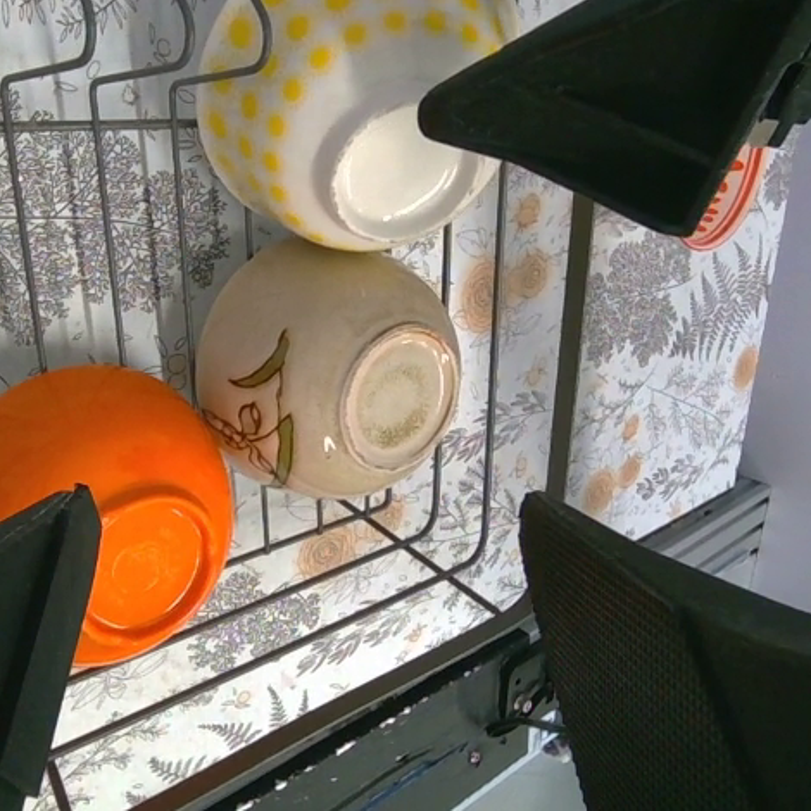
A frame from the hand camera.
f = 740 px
The distance from the gripper fingertips to the yellow-dotted bowl at (x=323, y=156) is what, in cm? 13.3 cm
Where is the orange bowl at (x=94, y=427) left-right relative to the gripper fingers, and how far, in cm? left 7.1 cm
Approach-axis distance from fingertips to the orange bowl at (x=94, y=427), please. I need it in cm. 7.2 cm
